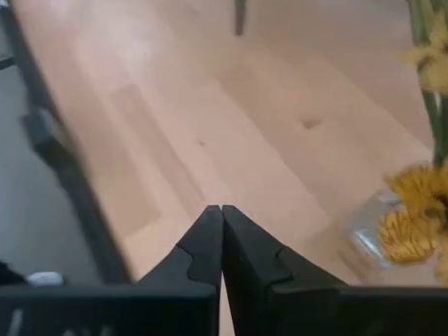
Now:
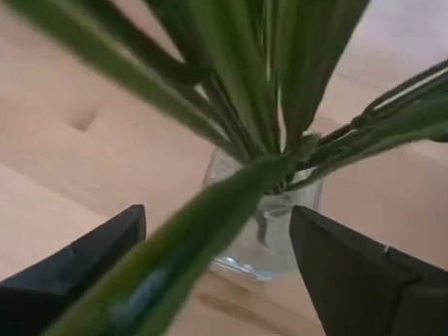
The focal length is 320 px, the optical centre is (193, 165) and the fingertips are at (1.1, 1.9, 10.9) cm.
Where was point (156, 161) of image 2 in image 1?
[345, 165]
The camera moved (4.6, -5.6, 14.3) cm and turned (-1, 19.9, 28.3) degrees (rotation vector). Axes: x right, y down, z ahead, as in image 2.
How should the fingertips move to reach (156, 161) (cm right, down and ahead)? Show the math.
Same point in image 1: (345, 165)
Lens distortion: small
Without the rotation = (345, 165) rotated by (1, -19.9, -28.3) degrees = (211, 120)
Disparity in x = 211 − 156 = 55 px
Pixels from centre = 211 − 193 = 18 px
Depth = (focal length × move right − pixels from centre × move ahead) ÷ disparity = (320 × 4.6 − 18 × 14.3) ÷ 55 = (1472 − 257.4) ÷ 55 = 1214.6 ÷ 55 = 22.1 cm
Right of the camera = (x − centre x) × depth ÷ focal length = (156 − 193) × 22.1 ÷ 320 = -2.6 cm
Down from the camera = (y − centre y) × depth ÷ focal length = (161 − 165) × 22.1 ÷ 320 = -0.3 cm
From the fingertips = (right, down, depth) − fingertips = (-2.6, -0.3, 22.1) − (1.1, 1.9, 10.9) = (-3.7, -2.2, 11.2) cm
If I closed now, would that point be between the fingertips? no
